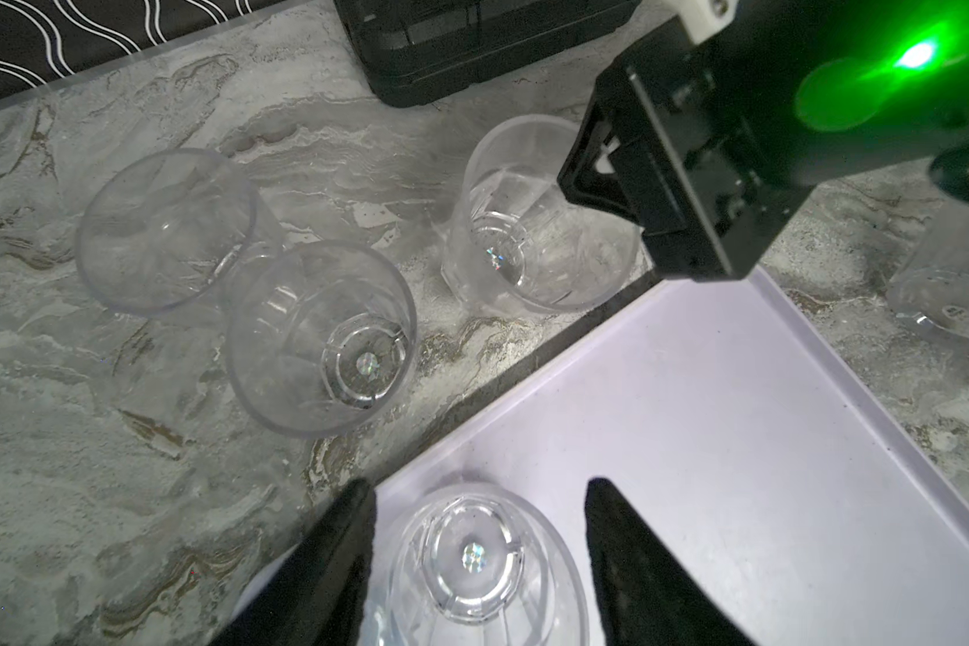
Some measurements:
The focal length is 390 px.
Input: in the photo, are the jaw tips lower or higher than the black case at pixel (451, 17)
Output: Lower
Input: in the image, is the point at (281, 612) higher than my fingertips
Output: No
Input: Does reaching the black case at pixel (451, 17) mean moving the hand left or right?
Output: Left
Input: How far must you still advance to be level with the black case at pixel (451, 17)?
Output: About 25.3 centimeters
